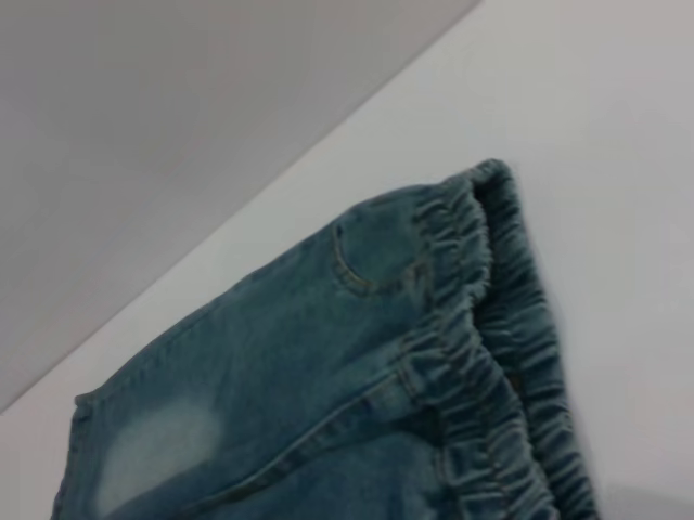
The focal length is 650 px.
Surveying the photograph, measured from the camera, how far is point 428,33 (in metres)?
0.47

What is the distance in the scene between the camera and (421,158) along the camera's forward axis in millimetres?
422

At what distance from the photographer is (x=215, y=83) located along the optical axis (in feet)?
1.61

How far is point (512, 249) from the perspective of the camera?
324 millimetres

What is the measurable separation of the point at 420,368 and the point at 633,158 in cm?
13.6

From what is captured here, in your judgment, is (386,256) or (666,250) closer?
(666,250)

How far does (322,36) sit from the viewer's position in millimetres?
465

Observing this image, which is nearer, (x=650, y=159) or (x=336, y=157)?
(x=650, y=159)

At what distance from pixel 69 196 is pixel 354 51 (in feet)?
0.91

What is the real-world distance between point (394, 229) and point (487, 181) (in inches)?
2.41

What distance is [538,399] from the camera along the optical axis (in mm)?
278

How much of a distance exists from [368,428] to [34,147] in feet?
1.22

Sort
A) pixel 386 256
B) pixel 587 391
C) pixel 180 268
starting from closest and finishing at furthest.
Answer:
pixel 587 391 → pixel 386 256 → pixel 180 268

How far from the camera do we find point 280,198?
0.55 metres

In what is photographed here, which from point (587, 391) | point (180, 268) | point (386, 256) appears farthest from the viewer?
point (180, 268)

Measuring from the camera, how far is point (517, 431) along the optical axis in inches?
10.38

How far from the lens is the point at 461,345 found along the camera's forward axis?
0.29 meters

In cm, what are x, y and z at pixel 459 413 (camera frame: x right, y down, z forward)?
(4.6, 6.7, 28.9)

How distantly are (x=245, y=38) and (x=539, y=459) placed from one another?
34.2 centimetres

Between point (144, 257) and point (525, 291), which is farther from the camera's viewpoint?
point (144, 257)

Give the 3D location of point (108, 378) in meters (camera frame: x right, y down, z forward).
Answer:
(-0.232, 0.112, 0.627)

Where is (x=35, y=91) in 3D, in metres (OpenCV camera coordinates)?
(-0.231, -0.123, 0.481)

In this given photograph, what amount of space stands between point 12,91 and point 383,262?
0.31m
